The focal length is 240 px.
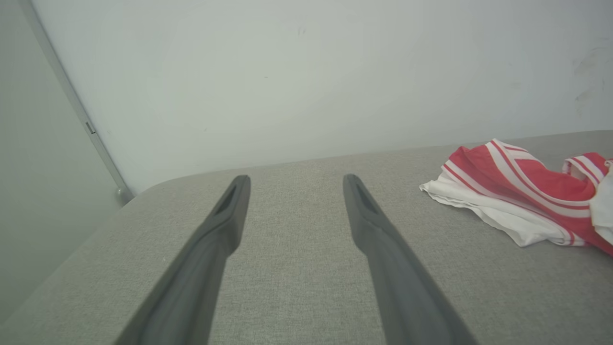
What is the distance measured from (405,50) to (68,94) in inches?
35.84

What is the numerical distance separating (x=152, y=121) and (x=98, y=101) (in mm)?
159

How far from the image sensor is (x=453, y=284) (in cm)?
20.7

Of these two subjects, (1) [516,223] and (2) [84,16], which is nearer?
(1) [516,223]

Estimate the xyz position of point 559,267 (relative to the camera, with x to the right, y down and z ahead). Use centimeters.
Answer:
(23.9, 9.6, 20.2)

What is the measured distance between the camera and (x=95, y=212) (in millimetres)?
669

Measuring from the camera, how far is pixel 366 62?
0.584 m

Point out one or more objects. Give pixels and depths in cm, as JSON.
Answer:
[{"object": "garment", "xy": [521, 196], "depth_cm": 24.7}]

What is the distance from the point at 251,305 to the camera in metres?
0.219

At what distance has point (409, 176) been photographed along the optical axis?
1.219 feet

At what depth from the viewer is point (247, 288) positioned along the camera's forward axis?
23.6 cm

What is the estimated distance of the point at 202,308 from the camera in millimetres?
62

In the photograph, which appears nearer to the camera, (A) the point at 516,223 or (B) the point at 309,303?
(B) the point at 309,303

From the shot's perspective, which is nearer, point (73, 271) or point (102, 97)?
point (73, 271)

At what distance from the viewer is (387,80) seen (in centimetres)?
60.2

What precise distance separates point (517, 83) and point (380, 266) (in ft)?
2.594

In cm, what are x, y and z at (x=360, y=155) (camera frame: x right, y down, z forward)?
(11.5, -2.0, 47.9)

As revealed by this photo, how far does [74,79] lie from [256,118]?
52.4 cm
